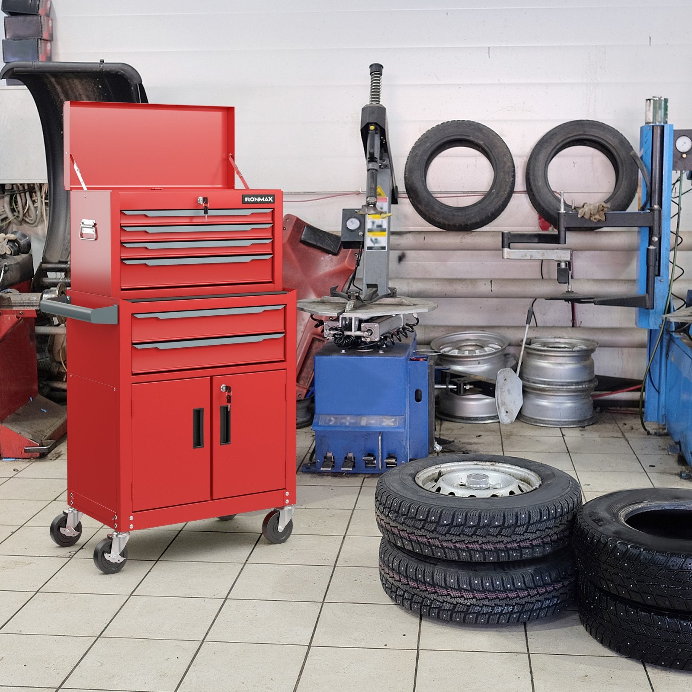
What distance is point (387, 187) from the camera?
4328 mm

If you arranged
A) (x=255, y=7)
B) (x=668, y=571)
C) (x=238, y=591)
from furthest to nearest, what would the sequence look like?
(x=255, y=7) > (x=238, y=591) > (x=668, y=571)

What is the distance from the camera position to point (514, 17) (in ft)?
16.8

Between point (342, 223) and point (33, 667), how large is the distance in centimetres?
259

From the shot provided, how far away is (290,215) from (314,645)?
3.10 meters

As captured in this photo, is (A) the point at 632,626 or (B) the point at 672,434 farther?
(B) the point at 672,434

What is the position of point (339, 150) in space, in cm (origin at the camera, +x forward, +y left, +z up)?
(531, 4, 120)

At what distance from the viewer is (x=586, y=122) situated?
4.99m

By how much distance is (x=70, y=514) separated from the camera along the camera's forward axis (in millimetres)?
3127

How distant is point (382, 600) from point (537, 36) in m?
3.71

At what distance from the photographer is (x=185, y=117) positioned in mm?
3252

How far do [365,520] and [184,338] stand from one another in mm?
1081

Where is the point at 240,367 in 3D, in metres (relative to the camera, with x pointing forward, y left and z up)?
(3.04, 0.37, -0.08)

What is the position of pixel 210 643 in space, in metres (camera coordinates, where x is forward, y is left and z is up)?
(2.44, 0.38, -0.84)

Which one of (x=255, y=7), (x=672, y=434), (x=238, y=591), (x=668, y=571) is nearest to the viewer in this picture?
(x=668, y=571)

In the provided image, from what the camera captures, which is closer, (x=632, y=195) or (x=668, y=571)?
(x=668, y=571)

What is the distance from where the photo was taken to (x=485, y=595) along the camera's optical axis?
2.49m

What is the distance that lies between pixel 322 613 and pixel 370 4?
3833 millimetres

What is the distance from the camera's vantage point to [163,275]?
2912 mm

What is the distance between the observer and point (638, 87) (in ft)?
16.7

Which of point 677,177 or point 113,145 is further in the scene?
point 677,177

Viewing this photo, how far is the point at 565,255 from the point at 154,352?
2.41m

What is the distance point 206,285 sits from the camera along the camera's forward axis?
9.80 feet
